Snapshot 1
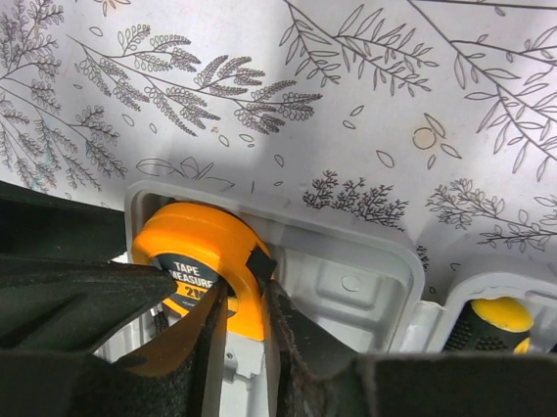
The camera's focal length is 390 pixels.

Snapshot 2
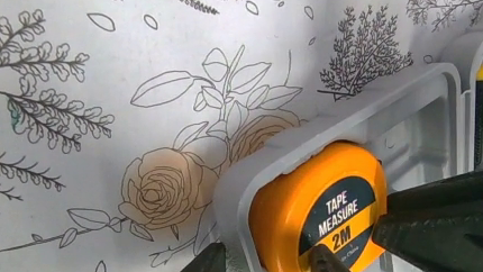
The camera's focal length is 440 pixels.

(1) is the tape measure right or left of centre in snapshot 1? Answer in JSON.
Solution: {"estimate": "right"}
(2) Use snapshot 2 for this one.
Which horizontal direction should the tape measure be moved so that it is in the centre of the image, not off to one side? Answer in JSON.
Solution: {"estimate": "left"}
